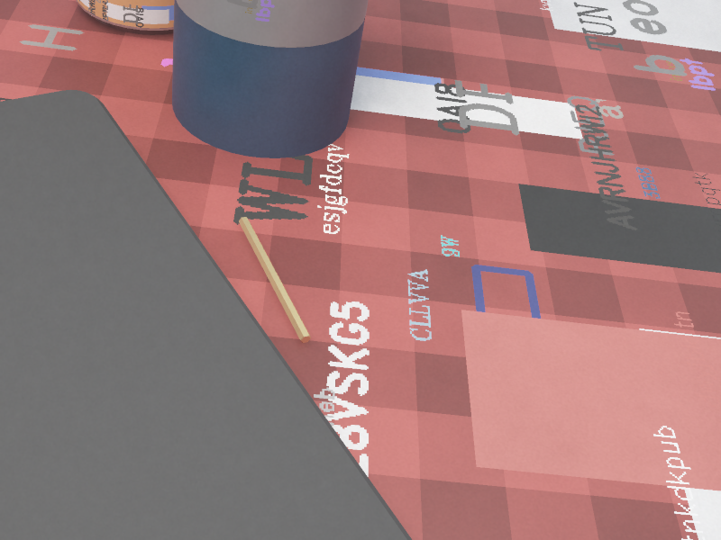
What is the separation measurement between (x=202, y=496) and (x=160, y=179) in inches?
4.90

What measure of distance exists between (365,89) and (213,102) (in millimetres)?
70

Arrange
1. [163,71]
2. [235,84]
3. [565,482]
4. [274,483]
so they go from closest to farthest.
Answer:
1. [274,483]
2. [565,482]
3. [235,84]
4. [163,71]

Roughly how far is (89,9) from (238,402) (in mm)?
195

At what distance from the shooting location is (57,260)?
253mm

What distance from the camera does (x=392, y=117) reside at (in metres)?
0.35

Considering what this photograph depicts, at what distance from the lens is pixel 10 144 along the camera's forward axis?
0.937 feet

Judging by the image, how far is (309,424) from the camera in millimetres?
225

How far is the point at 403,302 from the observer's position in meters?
0.28

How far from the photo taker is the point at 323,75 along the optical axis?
1.003 ft

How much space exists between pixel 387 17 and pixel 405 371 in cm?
19.2

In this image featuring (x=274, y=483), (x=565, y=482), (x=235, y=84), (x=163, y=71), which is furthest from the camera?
(x=163, y=71)

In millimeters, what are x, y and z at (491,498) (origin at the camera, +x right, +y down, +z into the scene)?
(30, 53, 232)

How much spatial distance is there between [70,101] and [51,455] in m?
0.14

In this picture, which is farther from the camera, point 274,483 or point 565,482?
point 565,482

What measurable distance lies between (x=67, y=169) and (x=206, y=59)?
2.14 inches

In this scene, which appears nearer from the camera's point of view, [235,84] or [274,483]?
[274,483]

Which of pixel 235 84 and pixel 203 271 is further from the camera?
pixel 235 84

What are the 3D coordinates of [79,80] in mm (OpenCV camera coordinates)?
(-94, -64, 336)

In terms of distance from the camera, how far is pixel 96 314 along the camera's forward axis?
241mm

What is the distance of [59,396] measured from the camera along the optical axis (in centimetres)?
22.1

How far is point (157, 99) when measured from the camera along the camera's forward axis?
0.34 meters

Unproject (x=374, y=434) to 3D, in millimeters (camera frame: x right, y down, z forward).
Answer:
(3, 40, 241)
